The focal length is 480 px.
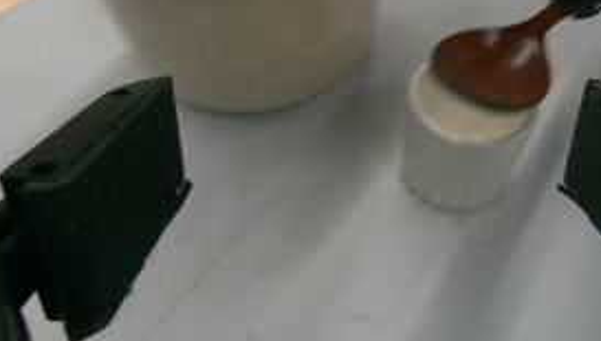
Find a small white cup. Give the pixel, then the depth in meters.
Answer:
(454, 141), 0.217 meters

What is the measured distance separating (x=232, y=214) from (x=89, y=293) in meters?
0.21

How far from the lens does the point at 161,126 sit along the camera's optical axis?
0.299ft

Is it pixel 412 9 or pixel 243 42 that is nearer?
pixel 243 42

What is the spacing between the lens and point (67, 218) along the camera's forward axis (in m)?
0.07

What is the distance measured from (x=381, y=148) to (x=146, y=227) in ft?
0.75

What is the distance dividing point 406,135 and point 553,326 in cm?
12.1

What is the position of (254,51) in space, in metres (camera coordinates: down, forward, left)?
(-0.063, 0.252, 0.024)

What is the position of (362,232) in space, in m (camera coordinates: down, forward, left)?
(0.035, 0.270, -0.035)

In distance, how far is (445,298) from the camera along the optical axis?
0.802 feet

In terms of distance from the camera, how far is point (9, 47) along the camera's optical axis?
0.38 metres

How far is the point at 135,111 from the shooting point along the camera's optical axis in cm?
8.4

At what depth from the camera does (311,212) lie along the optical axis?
0.28 meters

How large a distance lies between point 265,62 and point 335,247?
0.357 feet

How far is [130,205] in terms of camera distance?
8.2 cm

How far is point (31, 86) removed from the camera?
0.35 meters

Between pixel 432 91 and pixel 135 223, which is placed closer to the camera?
pixel 135 223

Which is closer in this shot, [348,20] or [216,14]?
[216,14]

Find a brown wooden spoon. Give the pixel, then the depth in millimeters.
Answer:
[498, 62], 222 millimeters
